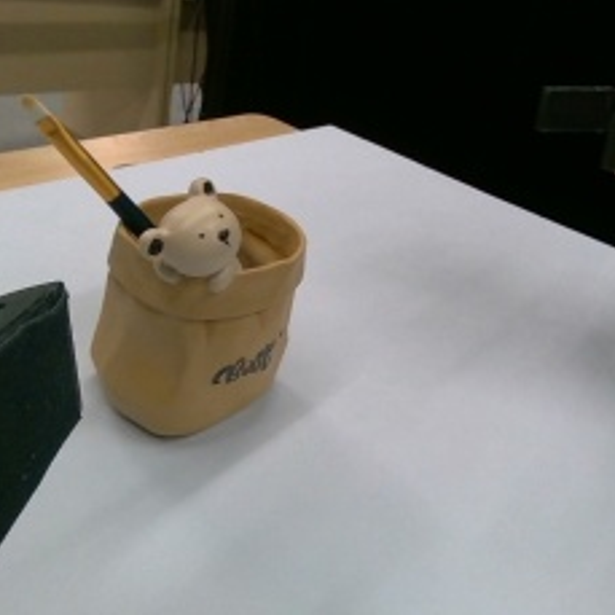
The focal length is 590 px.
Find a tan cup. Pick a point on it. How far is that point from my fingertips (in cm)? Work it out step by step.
Where the fingertips would meet: pixel (354, 303), depth ≈ 11.2 cm
Tan cup: pixel (192, 342), depth ≈ 21.3 cm
Ahead = object depth - fingertip depth = 21.3 - 11.2 = 10.1 cm
Right of the fingertips ≈ -5.0 cm
Down from the fingertips ≈ 1.6 cm
Distance = √(ahead² + right² + down²) = √(10.1² + (-5.0)² + 1.6²) = 11.4 cm
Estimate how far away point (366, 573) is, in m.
0.207
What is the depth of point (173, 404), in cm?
22.4
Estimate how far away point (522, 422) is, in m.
0.293
